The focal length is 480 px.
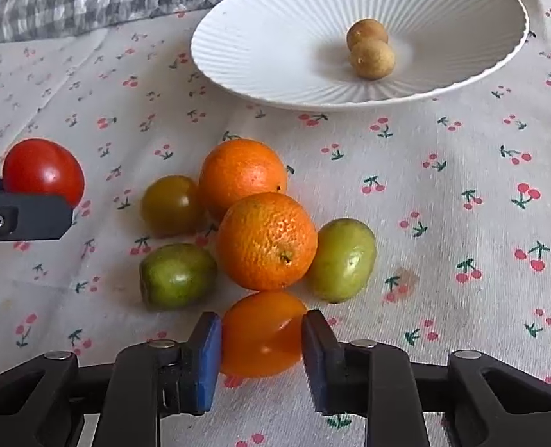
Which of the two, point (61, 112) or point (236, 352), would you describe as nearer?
point (236, 352)

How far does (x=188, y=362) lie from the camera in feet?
0.328

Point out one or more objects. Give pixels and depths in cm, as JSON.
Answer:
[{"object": "white ribbed plate", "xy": [261, 47], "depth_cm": 31.3}, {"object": "dark tomato", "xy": [170, 205], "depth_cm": 22.4}, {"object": "orange tomato", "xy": [261, 332], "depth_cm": 16.4}]

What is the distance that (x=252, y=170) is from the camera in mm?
209

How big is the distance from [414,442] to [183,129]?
0.843 feet

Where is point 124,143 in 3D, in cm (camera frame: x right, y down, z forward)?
(-10.0, -5.3, 30.4)

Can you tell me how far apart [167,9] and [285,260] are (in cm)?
34.8

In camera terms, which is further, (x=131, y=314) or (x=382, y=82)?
(x=382, y=82)

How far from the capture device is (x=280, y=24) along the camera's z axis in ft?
1.085

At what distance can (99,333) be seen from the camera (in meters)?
0.202

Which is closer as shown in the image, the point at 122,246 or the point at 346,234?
the point at 346,234

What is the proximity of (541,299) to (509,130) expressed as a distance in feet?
0.362

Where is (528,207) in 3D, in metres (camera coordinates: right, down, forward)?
(0.118, -0.007, 0.201)

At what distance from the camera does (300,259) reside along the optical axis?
171 millimetres

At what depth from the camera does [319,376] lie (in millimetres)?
99

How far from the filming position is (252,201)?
0.173 metres

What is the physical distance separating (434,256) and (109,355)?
0.146 meters

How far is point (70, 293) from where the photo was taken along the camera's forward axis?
0.221 metres
